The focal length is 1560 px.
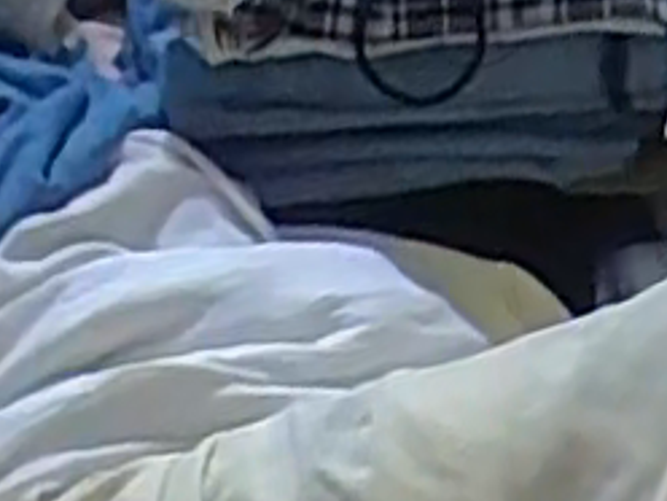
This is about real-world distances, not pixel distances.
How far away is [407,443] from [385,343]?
0.107 meters

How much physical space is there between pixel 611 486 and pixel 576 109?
30.1cm

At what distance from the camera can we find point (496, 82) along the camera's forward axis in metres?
0.740

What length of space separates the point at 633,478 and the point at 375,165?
31.9 centimetres

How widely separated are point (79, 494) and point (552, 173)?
0.965 feet

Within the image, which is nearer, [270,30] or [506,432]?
[506,432]

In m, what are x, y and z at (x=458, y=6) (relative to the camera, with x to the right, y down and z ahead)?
(0.059, -0.115, 0.730)

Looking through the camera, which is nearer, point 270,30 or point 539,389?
point 539,389

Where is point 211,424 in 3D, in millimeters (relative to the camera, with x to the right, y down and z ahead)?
(-46, 66, 610)

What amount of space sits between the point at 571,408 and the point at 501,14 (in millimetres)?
281

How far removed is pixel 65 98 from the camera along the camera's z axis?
0.771 meters

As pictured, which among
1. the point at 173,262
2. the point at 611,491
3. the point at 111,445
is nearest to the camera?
the point at 611,491

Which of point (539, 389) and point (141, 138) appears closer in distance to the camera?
point (539, 389)

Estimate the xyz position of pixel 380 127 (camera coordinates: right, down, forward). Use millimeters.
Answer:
(23, -59, 757)

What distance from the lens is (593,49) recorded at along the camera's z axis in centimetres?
73.4

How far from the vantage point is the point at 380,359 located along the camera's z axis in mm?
623

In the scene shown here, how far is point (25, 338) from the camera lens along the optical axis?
25.67 inches

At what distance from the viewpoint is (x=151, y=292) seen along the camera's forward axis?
0.656m

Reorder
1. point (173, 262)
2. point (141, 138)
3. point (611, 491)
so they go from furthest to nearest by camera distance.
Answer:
point (141, 138)
point (173, 262)
point (611, 491)

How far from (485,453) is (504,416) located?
14 millimetres

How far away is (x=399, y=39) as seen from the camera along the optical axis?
0.730 metres

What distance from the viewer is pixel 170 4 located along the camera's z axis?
75.1cm

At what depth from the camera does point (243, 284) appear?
0.653m
